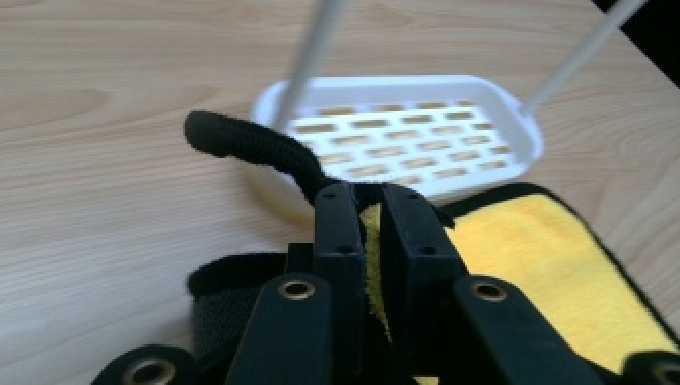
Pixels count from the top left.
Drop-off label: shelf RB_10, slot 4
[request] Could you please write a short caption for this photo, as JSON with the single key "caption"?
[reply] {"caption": "A black gripper holds a yellow cloth with black edging near a white slotted basket on a wood-grain surface."}
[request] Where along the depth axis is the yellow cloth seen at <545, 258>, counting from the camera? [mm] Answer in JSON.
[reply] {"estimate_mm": 219}
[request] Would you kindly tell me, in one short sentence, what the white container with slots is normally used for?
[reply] It is normally used for holding or carrying small items.
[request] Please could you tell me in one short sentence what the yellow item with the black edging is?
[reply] It is a cloth.
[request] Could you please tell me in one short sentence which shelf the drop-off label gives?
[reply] The label gives shelf RB_10.
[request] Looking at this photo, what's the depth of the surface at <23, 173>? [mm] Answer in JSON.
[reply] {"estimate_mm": 155}
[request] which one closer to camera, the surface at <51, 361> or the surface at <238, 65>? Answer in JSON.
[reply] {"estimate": "surface at <51, 361>"}
